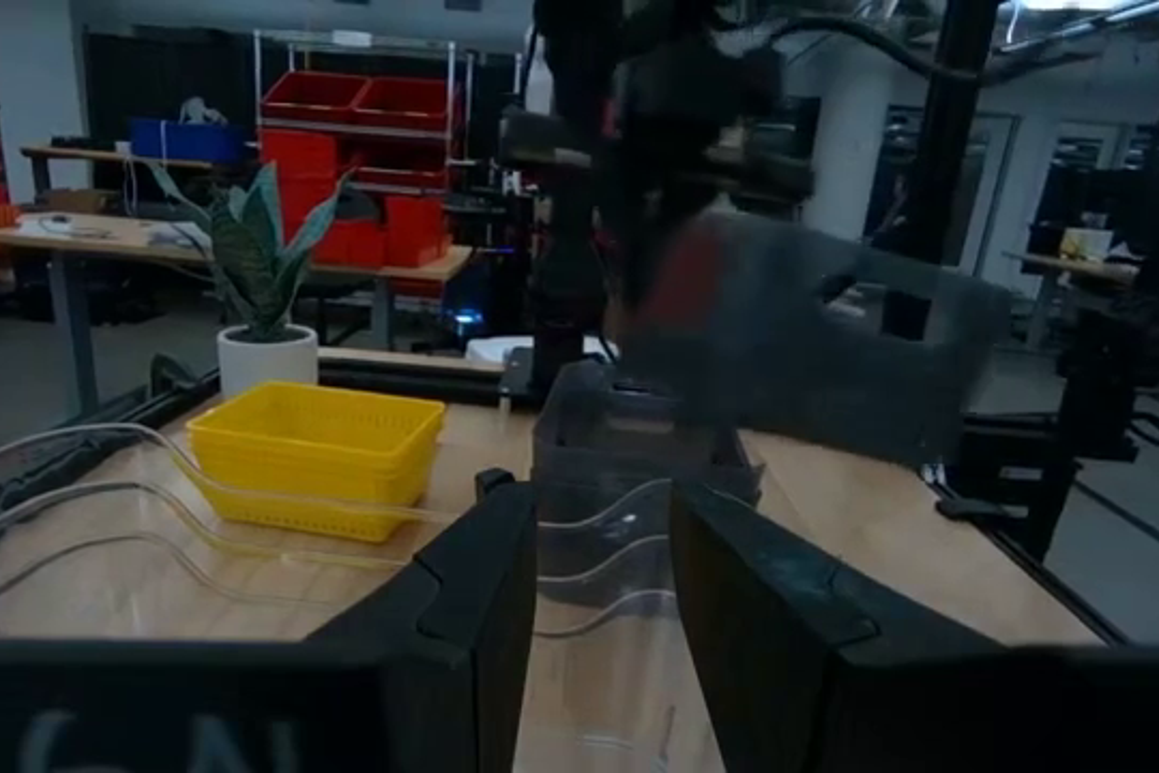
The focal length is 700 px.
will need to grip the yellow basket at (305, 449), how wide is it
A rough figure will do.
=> The span of the yellow basket at (305, 449) from edge to edge is 17 cm.
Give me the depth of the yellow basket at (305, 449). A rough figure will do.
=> The yellow basket at (305, 449) has a depth from the camera of 47 cm.
